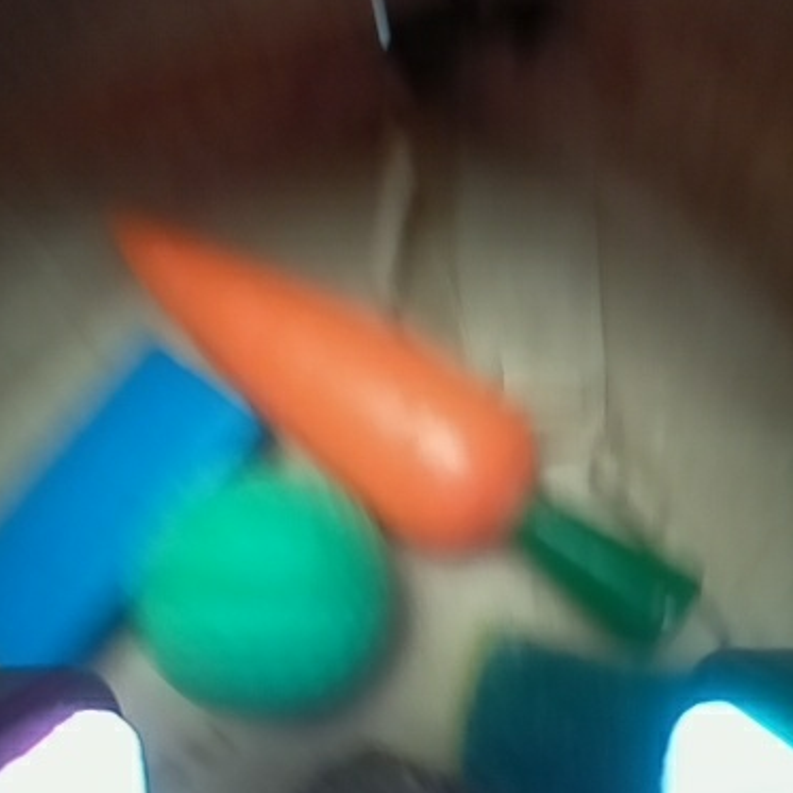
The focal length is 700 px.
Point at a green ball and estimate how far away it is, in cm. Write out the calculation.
Location: (266, 585)
Opposite edges: (140, 580), (388, 607)
Apparent size = √((388 - 140)² + (607 - 580)²) = 249 px
Actual size ≈ 4.0 cm
Distance = focal length · actual size / apparent size = 700 · 4.0 / 249 = 11.2 cm
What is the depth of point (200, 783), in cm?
12.5
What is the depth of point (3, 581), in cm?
12.6
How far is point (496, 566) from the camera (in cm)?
12.9
